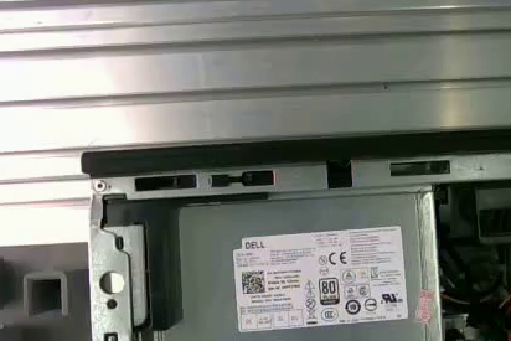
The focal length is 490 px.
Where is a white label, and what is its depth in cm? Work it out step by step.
Location: (336, 277)
Edge pixels: (236, 285), (403, 272)
Span in the image = sqrt((403 - 236)^2 + (285 - 272)^2) = 168 px
Actual span: about 7.6 cm
Depth = focal length * actual span / span in the image = 490 * 7.6 / 168 = 22.2 cm
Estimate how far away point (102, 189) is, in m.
0.212
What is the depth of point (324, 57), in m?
0.386
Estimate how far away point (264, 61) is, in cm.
38.4
